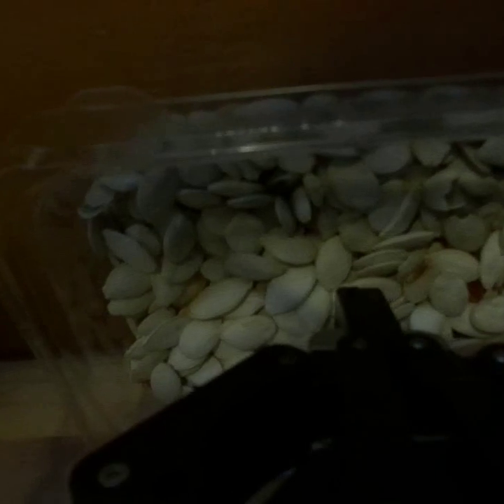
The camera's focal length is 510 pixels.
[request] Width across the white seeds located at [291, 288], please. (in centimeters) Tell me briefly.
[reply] Maybe 1.2 centimeters.
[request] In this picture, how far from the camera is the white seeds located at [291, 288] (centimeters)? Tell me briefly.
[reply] Its depth is about 16.9 centimeters.
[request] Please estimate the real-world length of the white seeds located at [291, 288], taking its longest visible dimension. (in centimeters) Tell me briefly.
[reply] Around 2.0 centimeters, longest side.
